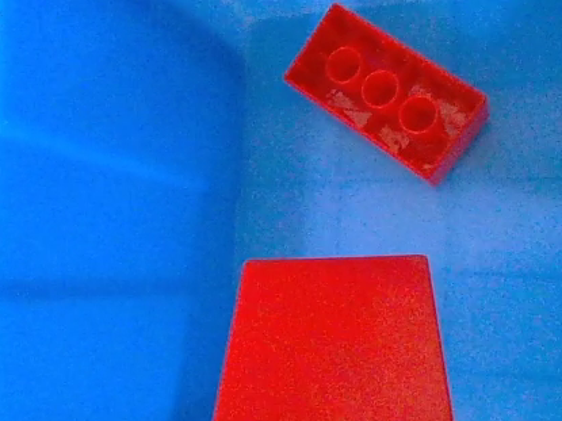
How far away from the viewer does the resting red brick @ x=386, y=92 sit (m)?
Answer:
0.179 m.
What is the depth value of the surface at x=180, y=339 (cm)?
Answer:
18.5 cm.
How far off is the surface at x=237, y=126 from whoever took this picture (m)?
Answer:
0.222 m.
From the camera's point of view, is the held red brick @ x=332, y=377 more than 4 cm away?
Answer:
Yes.
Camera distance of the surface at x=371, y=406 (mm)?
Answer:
67 mm.
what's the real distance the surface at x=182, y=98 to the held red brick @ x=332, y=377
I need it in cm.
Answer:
13.9 cm.
